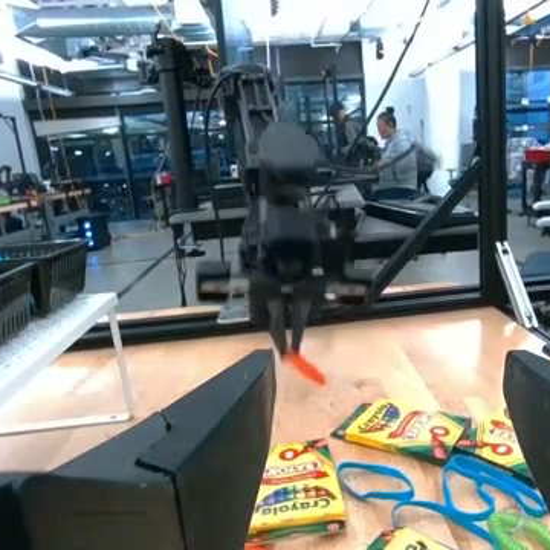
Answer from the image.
Input: how far is the yellow crayon box near (397, 428) away from the gripper tips
Round it. Spell it out.
Output: thirty-six centimetres
Input: How far ahead of the fingertips is the yellow-and-green crayon box near (489, 442), measured along the gripper's pointing direction? Round it. Spell it out.
Output: twenty-five centimetres
Input: Does aligning the hand with the yellow-and-green crayon box near (489, 442) involve moving right?
Output: yes
